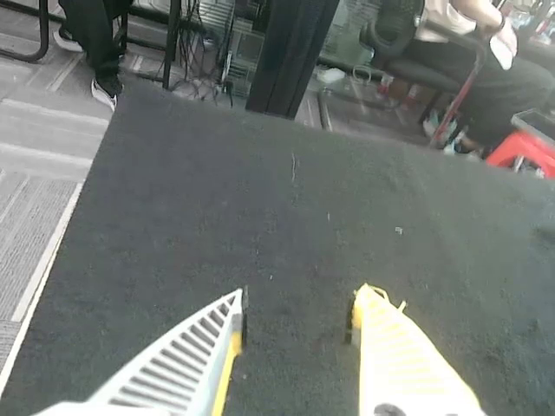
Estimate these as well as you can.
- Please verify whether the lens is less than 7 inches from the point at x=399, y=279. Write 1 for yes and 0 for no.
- 0
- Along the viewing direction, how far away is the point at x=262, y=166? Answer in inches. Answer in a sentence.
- The point at x=262, y=166 lies at roughly 12.9 inches from the camera.
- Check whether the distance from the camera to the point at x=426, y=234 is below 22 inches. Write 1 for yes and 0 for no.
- 1
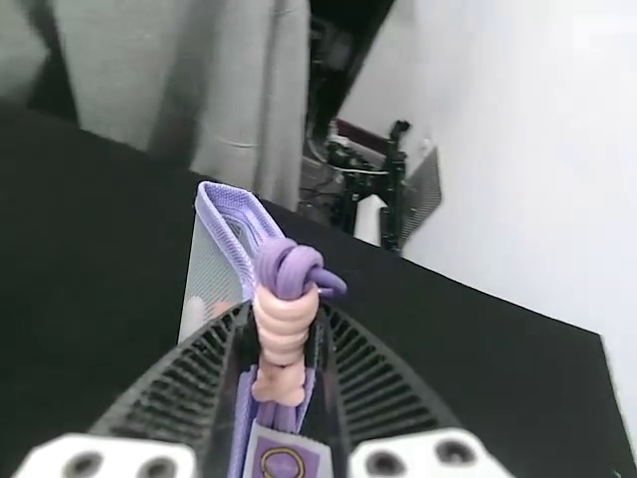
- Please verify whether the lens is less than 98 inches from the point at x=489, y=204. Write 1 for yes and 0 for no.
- 1
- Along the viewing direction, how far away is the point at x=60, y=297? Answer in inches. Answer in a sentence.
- The point at x=60, y=297 lies at roughly 15.4 inches from the camera.
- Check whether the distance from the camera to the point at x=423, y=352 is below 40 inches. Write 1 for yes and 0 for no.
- 1
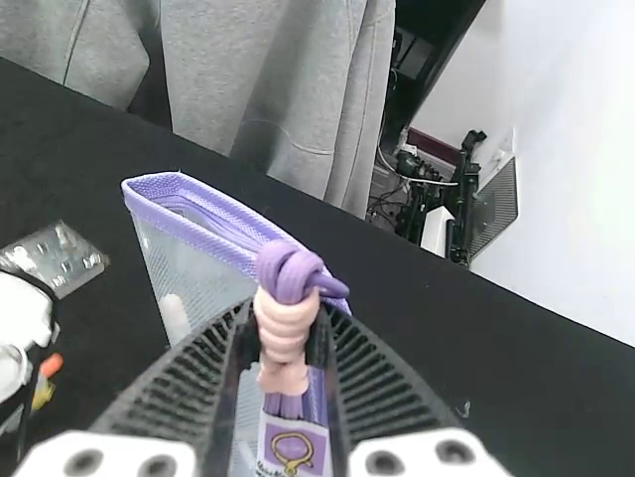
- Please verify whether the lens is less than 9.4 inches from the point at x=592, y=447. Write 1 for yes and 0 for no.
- 0
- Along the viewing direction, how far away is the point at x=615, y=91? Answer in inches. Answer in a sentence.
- The point at x=615, y=91 lies at roughly 38.0 inches from the camera.
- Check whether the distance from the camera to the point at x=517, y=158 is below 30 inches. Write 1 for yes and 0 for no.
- 0
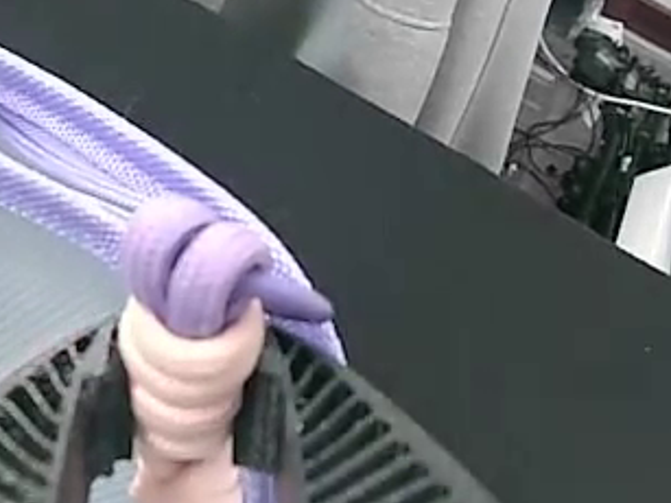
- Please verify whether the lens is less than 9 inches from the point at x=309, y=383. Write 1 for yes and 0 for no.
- 1
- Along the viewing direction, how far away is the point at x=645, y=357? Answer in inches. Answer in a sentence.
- The point at x=645, y=357 lies at roughly 20.0 inches from the camera.
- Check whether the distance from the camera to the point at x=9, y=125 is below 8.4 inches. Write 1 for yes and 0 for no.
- 1
